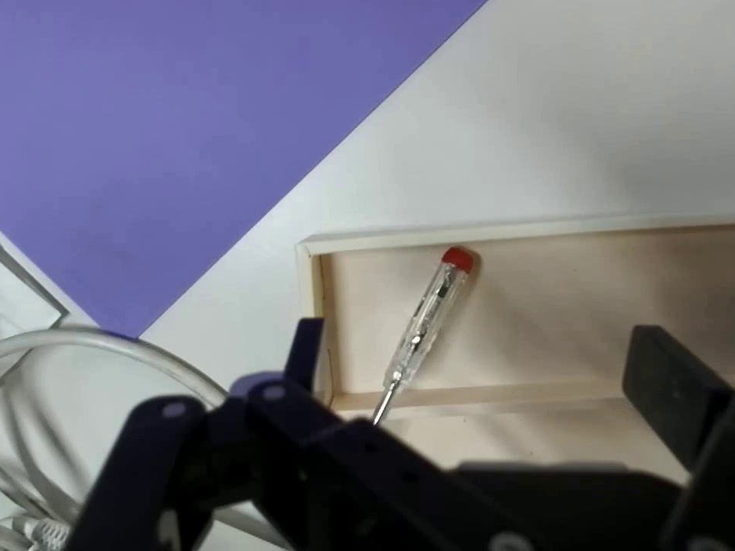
> Order point (269, 201) and point (646, 509) by distance to the camera: which is closest?
point (646, 509)
> Order point (615, 164) and point (358, 478) by distance to the camera: which is closest?
point (358, 478)
> How far does point (198, 338) lie from the point of view of this shot?
approx. 0.303 metres
> How far does the camera sit from point (114, 24)?
approx. 0.274 metres
> Based on this photo, what's the distance between point (198, 338) and point (269, 201)?
approx. 0.084 metres
